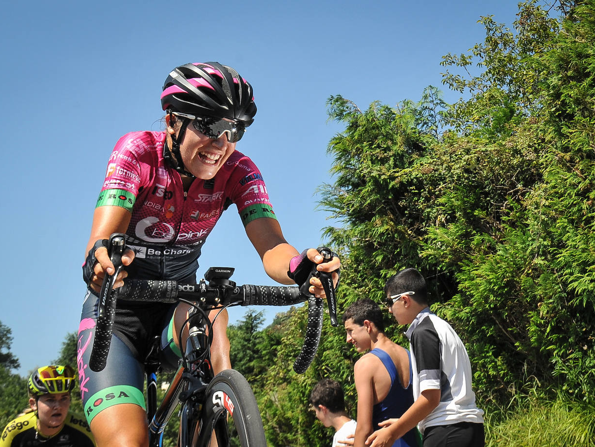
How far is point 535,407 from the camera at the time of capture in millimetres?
6789

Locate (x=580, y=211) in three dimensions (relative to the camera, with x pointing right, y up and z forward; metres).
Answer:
(3.24, 0.14, 6.37)

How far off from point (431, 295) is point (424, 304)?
4.99 m

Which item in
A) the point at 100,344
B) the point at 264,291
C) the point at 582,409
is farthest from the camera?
the point at 582,409

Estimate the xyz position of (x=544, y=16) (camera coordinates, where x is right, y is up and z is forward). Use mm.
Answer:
(6378, 5328, 14351)

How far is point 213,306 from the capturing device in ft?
7.95

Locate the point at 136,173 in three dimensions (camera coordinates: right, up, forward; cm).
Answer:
(-77, 24, 266)

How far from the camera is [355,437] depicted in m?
3.87

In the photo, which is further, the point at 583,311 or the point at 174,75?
the point at 583,311

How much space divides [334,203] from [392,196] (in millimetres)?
1194

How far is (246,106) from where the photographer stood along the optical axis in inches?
108

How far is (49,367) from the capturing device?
4237 millimetres

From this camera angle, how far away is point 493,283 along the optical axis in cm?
711

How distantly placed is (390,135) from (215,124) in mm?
7473

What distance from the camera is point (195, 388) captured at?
2321mm

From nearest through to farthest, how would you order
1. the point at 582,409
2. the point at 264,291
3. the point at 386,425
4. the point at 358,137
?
the point at 264,291 < the point at 386,425 < the point at 582,409 < the point at 358,137

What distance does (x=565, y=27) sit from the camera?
7.10 metres

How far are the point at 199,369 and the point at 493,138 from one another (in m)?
7.67

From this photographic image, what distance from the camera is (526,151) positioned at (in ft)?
25.7

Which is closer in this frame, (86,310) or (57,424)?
(86,310)

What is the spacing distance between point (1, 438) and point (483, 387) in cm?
582

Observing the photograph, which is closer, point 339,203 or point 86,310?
point 86,310

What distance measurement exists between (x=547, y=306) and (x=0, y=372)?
39.5 metres
